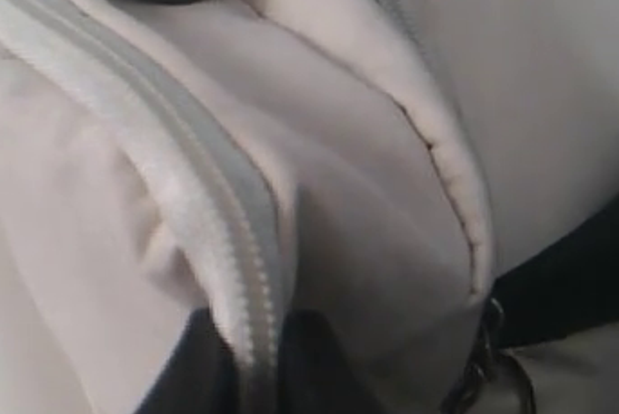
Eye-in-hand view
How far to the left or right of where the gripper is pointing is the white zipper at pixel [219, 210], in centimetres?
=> 0.5 centimetres left
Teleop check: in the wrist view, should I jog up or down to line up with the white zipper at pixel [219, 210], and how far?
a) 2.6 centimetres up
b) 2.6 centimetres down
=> a
